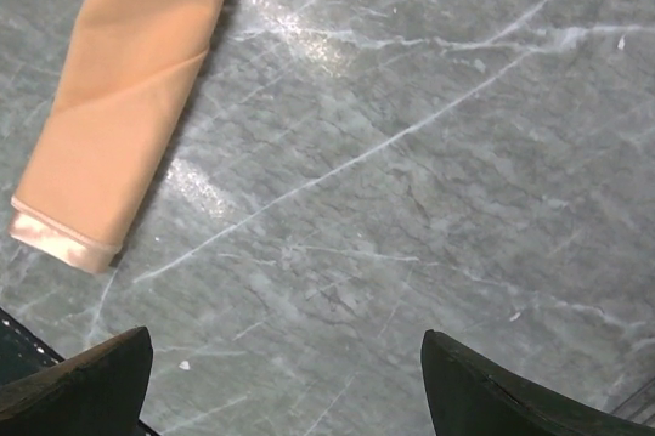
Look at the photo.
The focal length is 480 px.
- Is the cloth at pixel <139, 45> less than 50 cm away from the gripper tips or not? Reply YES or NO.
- YES
